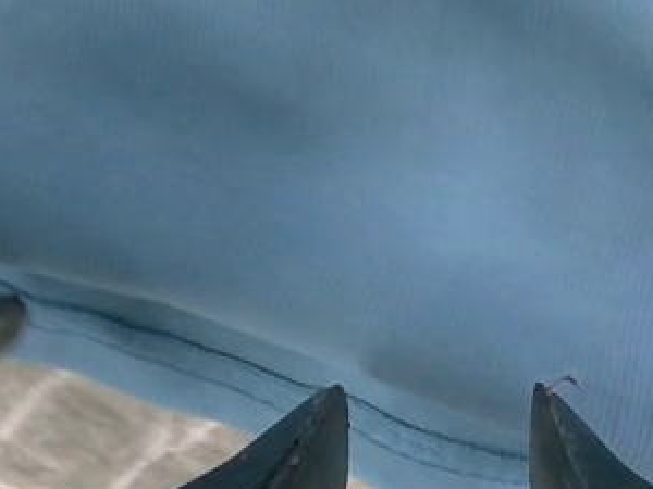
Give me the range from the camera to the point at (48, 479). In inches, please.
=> approx. 8.7 inches
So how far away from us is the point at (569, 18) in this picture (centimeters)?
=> approx. 15.3 centimeters
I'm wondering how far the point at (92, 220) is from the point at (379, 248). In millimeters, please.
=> approx. 63 millimeters
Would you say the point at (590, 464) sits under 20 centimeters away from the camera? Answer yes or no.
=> yes
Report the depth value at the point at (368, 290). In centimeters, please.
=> approx. 18.0 centimeters
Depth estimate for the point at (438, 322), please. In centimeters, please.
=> approx. 17.7 centimeters
